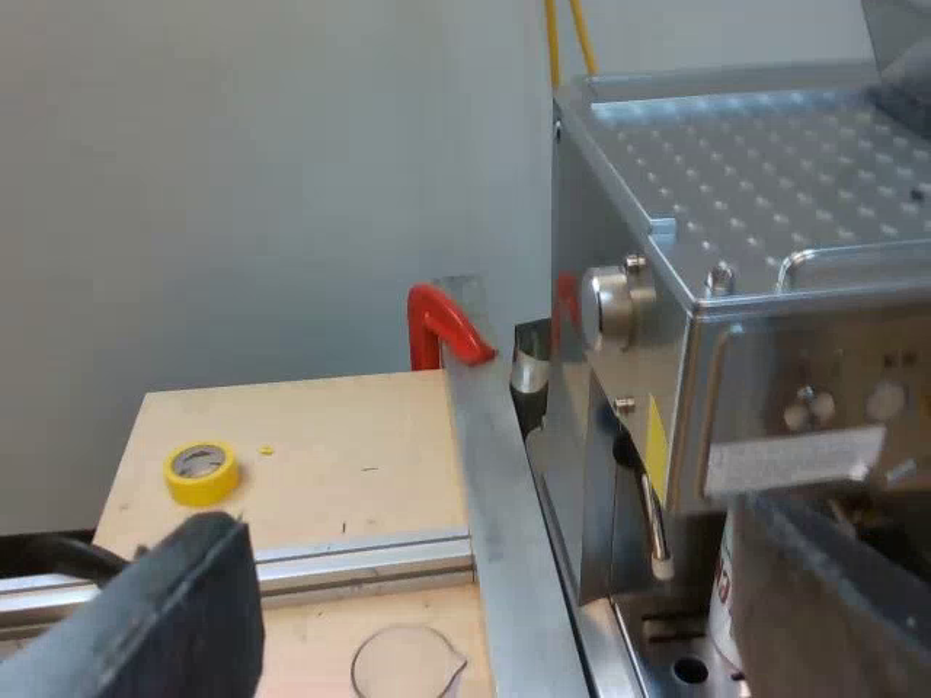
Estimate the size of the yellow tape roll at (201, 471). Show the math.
Actual size ≈ 5.5 cm
Edges: (165, 474), (239, 474)
Size in the image = 239 − 165 = 74 px
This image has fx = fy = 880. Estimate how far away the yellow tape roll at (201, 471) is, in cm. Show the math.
Distance from the camera = focal length × actual size ÷ size in the image = 880 × 5.5 ÷ 74 = 65.4 cm
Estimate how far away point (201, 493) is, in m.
0.689
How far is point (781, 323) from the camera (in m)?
0.305
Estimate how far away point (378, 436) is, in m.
0.761
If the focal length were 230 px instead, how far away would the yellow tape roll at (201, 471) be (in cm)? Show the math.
Distance from the camera = focal length × actual size ÷ size in the image = 230 × 5.5 ÷ 74 = 17.1 cm
